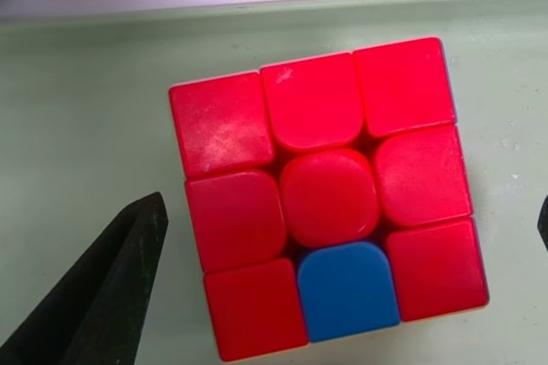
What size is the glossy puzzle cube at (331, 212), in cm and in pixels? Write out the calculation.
Physical span: about 5.5 cm
Edge pixels: (301, 59), (356, 333)
Span in pixels = sqrt((356 - 301)^2 + (333 - 59)^2) = 279 px
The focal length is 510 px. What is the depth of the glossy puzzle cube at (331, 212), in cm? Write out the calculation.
Depth = focal length * physical span / span in pixels = 510 * 5.5 / 279 = 10.1 cm
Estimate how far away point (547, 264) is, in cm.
15.8
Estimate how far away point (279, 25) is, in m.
0.15
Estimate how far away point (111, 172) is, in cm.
15.4
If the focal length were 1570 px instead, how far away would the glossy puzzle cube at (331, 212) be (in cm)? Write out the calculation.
Depth = focal length * physical span / span in pixels = 1570 * 5.5 / 279 = 30.9 cm
